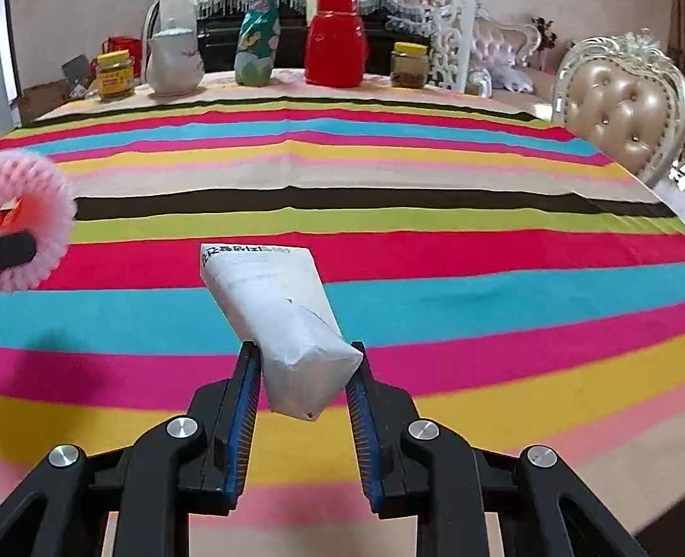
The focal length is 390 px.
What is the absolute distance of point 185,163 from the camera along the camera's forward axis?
0.441 meters

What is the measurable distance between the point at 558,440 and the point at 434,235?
216mm

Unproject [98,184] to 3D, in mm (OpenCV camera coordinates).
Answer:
(-290, -111, 393)

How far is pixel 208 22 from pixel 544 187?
7.719ft

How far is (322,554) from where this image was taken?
0.478ft

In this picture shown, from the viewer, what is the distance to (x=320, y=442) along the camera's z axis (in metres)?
0.193

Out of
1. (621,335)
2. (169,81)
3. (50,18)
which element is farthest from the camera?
(50,18)

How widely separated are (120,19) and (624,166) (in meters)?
3.828

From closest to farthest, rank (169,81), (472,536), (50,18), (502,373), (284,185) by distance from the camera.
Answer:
1. (472,536)
2. (502,373)
3. (284,185)
4. (169,81)
5. (50,18)

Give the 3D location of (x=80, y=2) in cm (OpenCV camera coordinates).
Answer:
(-235.3, -255.4, 232.4)

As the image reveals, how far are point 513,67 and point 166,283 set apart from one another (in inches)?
136.11

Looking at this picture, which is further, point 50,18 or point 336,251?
point 50,18

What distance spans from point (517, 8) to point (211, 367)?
389.0 cm

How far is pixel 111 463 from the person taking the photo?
0.213 ft

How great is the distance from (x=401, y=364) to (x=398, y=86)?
800 mm

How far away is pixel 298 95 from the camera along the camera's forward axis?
0.712 meters

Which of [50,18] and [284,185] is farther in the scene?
[50,18]

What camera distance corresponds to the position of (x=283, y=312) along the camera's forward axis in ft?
0.396

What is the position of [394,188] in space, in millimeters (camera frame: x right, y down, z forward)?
(59, -99, 426)

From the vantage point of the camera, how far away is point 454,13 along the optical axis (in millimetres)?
2010

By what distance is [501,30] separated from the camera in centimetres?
268.9

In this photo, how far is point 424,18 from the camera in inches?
89.30
